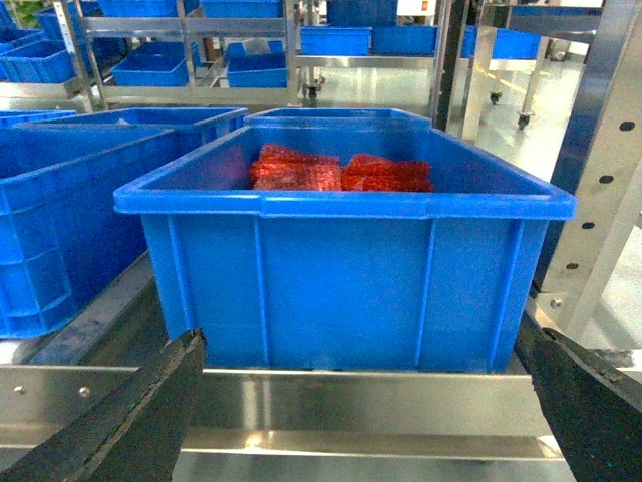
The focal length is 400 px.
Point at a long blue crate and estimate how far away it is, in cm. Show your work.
Location: (293, 278)
Edges: (149, 243), (539, 250)
Span in the image = sqrt((539 - 149)^2 + (250 - 243)^2) = 390 px
Real span ≈ 30.9 cm
Depth = focal length * real span / span in the image = 400 * 30.9 / 390 = 31.7 cm
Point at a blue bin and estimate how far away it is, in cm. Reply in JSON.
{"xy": [65, 243], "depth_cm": 41.8}
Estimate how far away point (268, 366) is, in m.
0.36
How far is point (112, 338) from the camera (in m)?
0.40
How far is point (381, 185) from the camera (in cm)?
64.3
